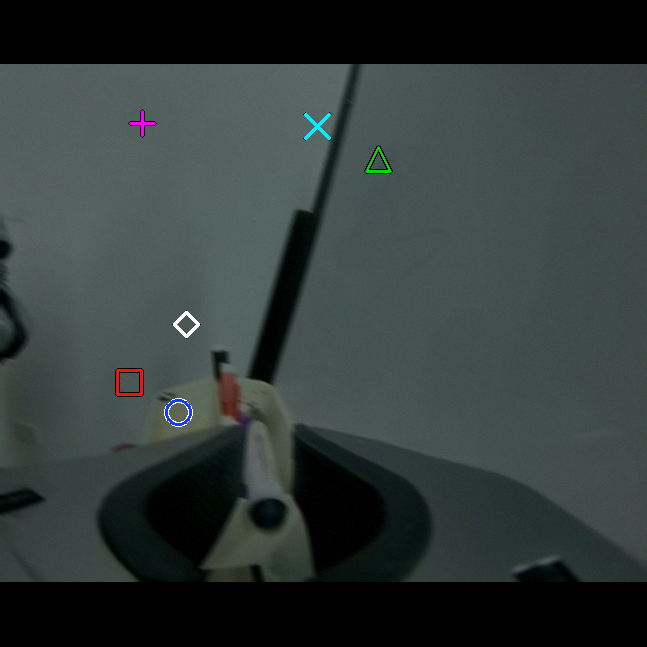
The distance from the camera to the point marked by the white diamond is 562 mm.
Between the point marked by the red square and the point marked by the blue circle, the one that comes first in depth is the point marked by the blue circle.
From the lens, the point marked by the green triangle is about 136 mm away.
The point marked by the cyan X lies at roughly 570 mm from the camera.
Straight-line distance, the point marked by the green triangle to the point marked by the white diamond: 595 mm.
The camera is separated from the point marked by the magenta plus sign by 354 mm.
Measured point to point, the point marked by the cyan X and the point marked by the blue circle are 771 mm apart.
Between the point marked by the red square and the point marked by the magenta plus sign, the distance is 704 mm.
